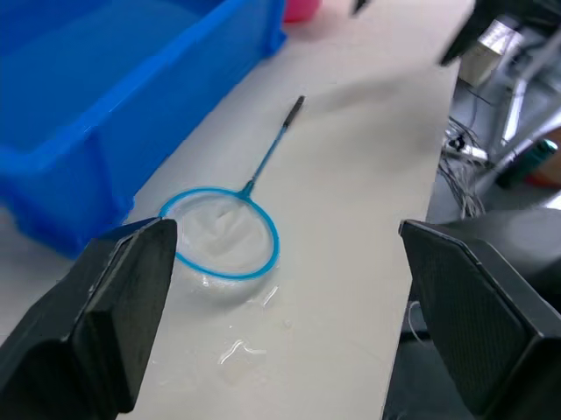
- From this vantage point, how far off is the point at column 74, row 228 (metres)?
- 0.170 m
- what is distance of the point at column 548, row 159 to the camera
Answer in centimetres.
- 112.8 cm
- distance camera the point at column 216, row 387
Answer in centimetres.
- 17.5 cm
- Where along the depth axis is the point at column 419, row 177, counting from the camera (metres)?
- 0.283 m
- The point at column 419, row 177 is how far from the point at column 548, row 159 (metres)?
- 1.165 m
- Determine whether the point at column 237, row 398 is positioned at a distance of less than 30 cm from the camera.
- yes
